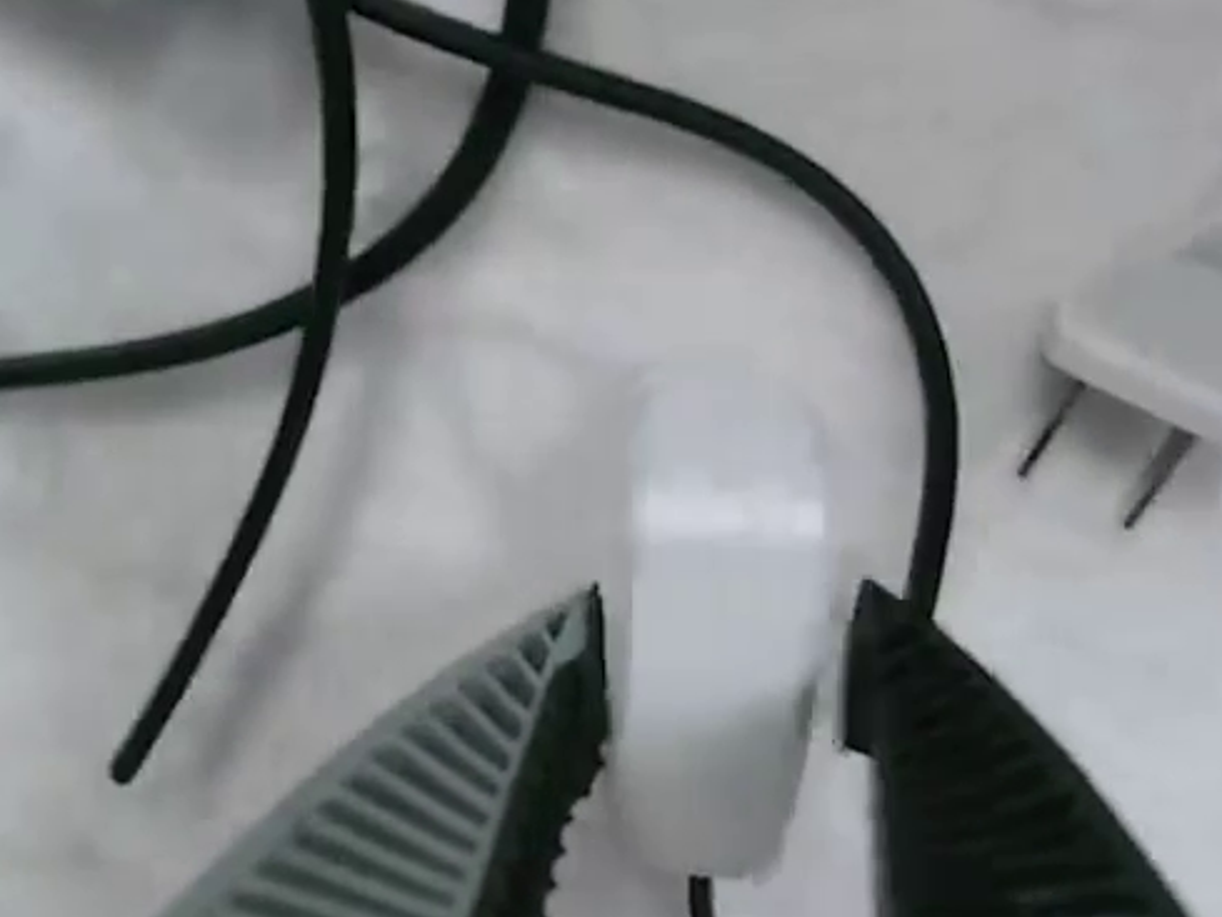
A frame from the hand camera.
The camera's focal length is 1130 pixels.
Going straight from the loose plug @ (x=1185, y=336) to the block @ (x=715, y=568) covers 5.3 cm.
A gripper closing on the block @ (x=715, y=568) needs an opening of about 1.9 cm.
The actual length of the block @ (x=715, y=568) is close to 5.5 cm.
